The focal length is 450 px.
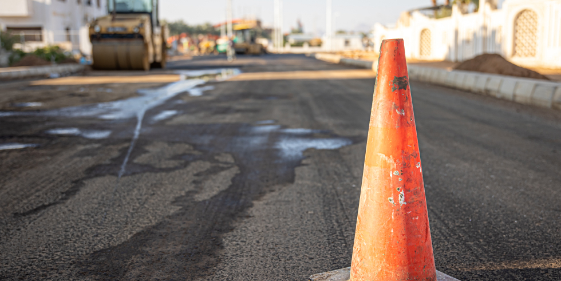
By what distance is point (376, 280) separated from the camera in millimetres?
2070

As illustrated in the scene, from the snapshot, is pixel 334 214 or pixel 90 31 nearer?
pixel 334 214

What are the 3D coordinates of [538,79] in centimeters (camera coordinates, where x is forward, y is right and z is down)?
(1053, 598, -141)

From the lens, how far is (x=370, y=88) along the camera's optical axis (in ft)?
42.2

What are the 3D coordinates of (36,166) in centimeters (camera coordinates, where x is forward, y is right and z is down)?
(464, -249, 26)

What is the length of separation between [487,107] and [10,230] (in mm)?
8496

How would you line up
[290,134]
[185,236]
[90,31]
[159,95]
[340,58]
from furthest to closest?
[340,58], [90,31], [159,95], [290,134], [185,236]

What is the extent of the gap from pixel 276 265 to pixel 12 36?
25.2 m

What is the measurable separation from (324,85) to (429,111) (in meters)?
5.79

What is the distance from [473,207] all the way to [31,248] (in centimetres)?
307

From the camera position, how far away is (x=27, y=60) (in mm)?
20359

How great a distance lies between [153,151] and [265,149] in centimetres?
131

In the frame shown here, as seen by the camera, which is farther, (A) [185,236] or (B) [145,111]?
(B) [145,111]

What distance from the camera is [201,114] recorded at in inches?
320

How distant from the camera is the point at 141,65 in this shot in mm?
19688

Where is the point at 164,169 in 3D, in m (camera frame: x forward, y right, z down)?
(4.56, -1.17, 0.29)

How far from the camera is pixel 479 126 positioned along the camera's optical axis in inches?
271

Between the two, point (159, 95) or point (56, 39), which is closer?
point (159, 95)

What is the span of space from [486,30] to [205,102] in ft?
60.7

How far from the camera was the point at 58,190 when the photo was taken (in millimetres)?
3877

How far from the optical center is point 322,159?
497cm

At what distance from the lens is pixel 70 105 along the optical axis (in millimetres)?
9250

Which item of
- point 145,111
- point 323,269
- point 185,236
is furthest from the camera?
point 145,111
